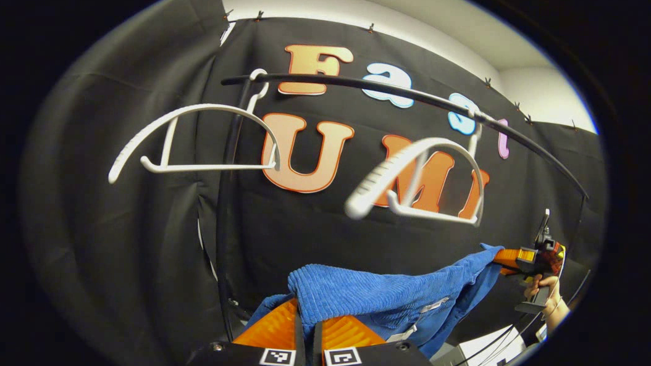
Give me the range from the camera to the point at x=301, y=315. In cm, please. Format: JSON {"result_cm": 9.4}
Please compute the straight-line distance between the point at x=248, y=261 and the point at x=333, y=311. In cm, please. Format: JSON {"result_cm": 83.5}
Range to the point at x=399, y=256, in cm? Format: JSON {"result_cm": 75.7}
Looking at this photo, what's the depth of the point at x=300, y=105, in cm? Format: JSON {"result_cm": 65.2}
